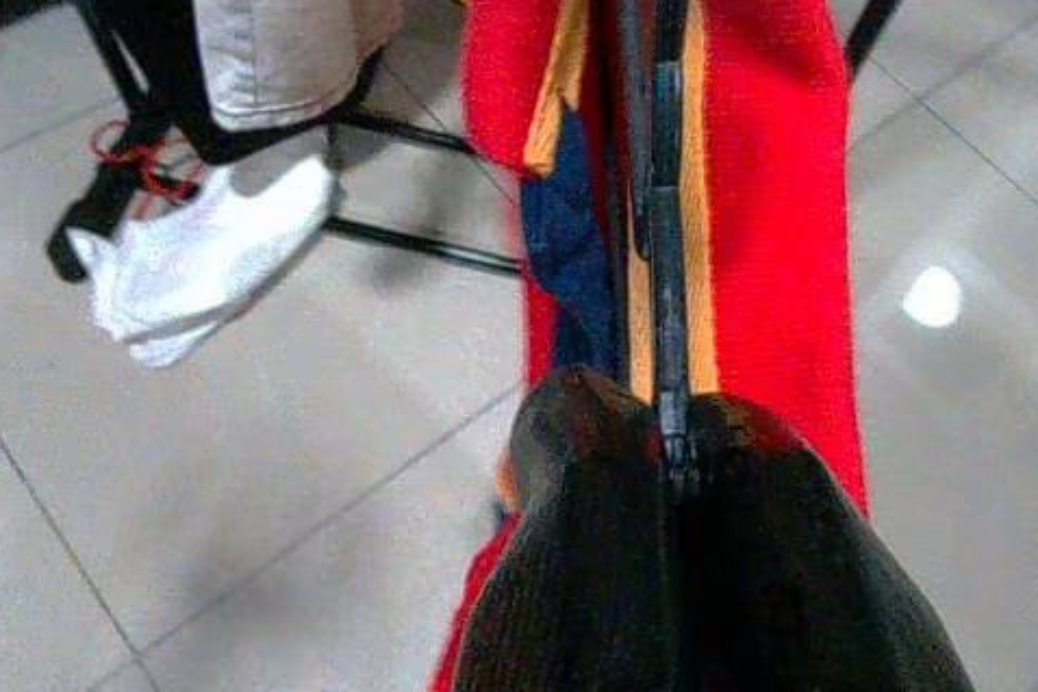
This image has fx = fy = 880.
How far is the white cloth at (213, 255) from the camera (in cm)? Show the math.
Real span: about 24.5 cm
Edges: (94, 315), (335, 195)
Span in pixels = sqrt((335 - 94)^2 + (315 - 195)^2) = 269 px
Distance = focal length * real span / span in pixels = 880 * 24.5 / 269 = 80.1 cm
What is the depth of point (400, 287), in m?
0.866
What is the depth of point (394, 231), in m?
0.891
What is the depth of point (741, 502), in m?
0.073
